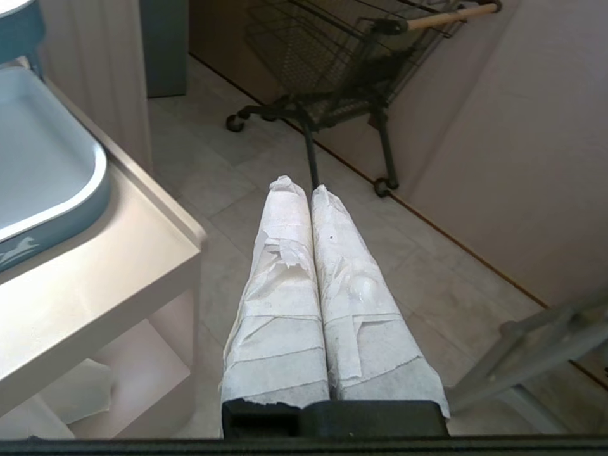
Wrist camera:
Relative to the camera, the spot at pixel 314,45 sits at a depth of five feet.
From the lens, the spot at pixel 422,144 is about six feet away.
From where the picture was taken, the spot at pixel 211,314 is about five feet away.
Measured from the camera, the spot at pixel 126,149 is four feet away.
